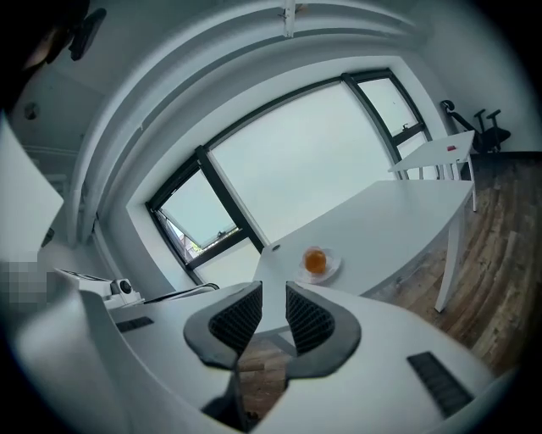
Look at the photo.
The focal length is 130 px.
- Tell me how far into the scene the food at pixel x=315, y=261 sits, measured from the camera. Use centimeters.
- Around 33.6cm.
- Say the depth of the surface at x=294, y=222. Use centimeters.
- It's about 114.6cm away.
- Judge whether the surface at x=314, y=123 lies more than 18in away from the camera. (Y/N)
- Y
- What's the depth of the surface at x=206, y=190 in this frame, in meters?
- It's roughly 1.169m from the lens.
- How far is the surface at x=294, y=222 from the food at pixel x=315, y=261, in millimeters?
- Straight line: 815mm.
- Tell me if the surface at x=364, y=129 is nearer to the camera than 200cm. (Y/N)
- Y
